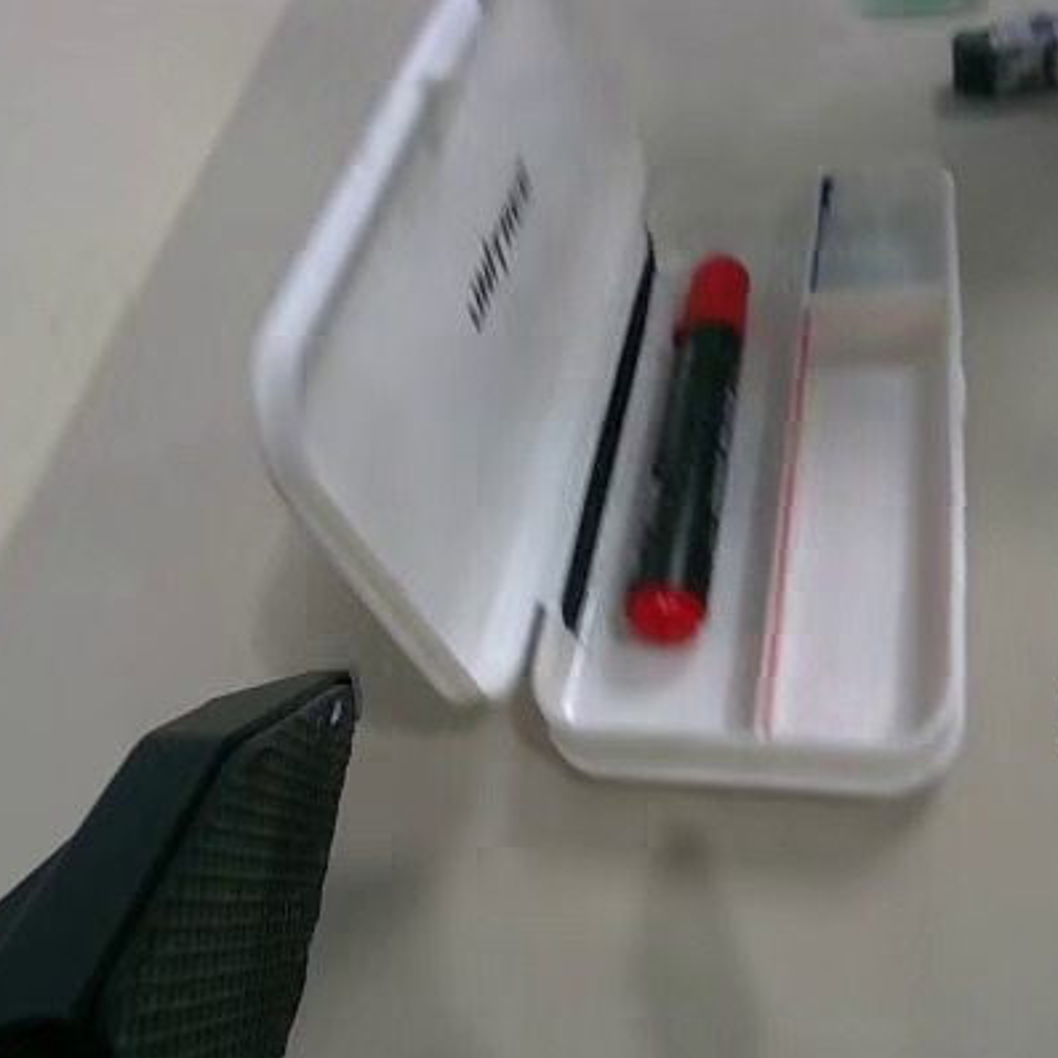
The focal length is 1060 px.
(1) What gripper opening do I need for the red marker located at (x=680, y=539)?
Solution: 1.4 cm
(2) Estimate the camera's range to the red marker located at (x=680, y=539).
Solution: 20.7 cm
